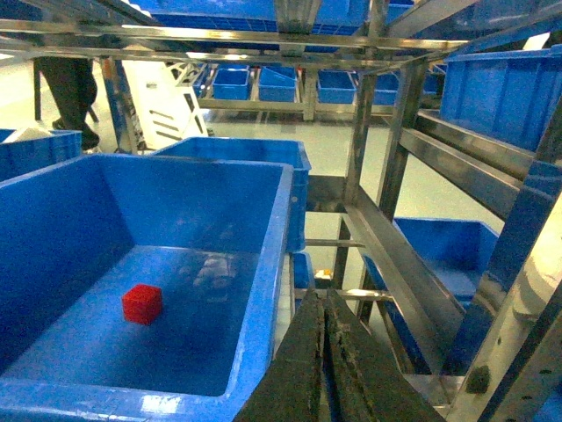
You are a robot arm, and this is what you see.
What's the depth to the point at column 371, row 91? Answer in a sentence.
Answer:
The camera is 90.7 cm from the point at column 371, row 91.
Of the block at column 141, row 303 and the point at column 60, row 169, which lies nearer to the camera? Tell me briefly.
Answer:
Should be the block at column 141, row 303.
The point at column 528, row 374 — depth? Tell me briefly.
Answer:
Depth: 40.5 cm.
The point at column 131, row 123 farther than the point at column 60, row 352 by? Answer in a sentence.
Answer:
The gap is 58.0 cm.
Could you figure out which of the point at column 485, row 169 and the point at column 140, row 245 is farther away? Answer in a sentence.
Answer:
The point at column 140, row 245 is farther.
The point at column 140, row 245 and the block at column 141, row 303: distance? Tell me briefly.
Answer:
Straight line: 23.6 cm.
